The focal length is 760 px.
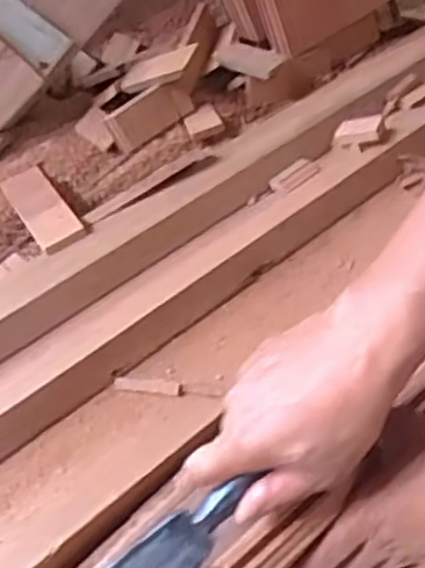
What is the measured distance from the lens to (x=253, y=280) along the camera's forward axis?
2.427ft

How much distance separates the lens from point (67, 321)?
712mm

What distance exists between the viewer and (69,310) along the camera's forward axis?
71.8 cm

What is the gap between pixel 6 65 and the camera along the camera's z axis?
0.861 m

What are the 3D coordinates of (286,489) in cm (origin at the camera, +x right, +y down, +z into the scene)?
(4.4, 12.2, 45.5)

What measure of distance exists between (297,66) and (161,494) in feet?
1.869

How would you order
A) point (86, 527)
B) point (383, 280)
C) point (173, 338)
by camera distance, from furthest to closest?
point (173, 338) → point (86, 527) → point (383, 280)

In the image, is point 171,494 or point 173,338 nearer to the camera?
point 171,494

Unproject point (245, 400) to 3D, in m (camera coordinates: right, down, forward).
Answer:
(0.020, 0.070, 0.460)

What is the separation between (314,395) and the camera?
42.7 cm

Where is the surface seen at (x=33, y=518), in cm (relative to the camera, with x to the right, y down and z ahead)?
(-13.9, 18.2, 60.7)

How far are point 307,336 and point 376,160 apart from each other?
40.4 centimetres

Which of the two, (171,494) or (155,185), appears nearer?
(171,494)

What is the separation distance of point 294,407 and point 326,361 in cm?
3.2

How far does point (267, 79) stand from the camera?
92.4 centimetres

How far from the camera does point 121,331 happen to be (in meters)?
0.677

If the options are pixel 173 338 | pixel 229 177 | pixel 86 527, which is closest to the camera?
pixel 86 527

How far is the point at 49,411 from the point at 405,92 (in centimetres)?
54.3

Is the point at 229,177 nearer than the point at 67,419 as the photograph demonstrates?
No

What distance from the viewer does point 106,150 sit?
90.7 centimetres

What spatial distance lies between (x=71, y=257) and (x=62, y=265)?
1.7cm

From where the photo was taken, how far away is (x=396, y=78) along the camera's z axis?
88.7 centimetres
